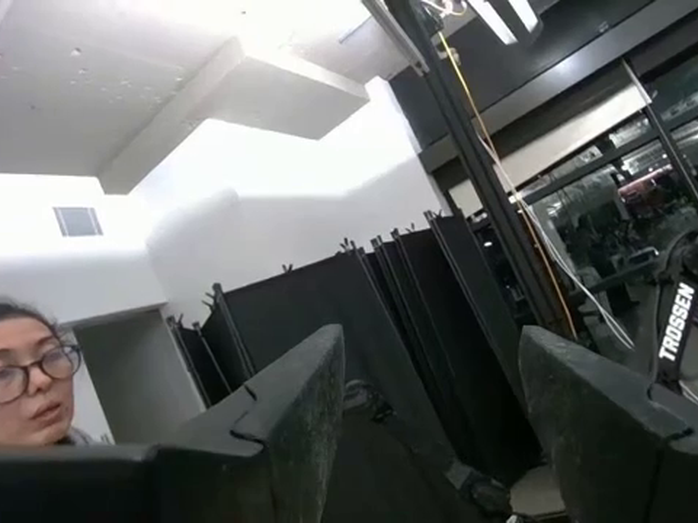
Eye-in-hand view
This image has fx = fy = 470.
Prompt: Camera-to-spot at (230, 76) range, in m? Answer in a sentence.
Response: Seen from the camera, the spot at (230, 76) lies at a depth of 2.90 m.

Prompt: Along the viewing direction, how far away is the spot at (431, 324), in m? Answer in a sentence.
Response: Along the camera's viewing axis, the spot at (431, 324) is 2.82 m out.

Prompt: For the log: distance between the spot at (431, 324) and the spot at (217, 314), in m? Answer in a sentence.
Response: As the crow flies, the spot at (431, 324) to the spot at (217, 314) is 1.22 m.

Prompt: depth of the spot at (627, 127)
I need it in m. Answer in a sentence.
Response: The spot at (627, 127) lies at roughly 3.21 m from the camera.

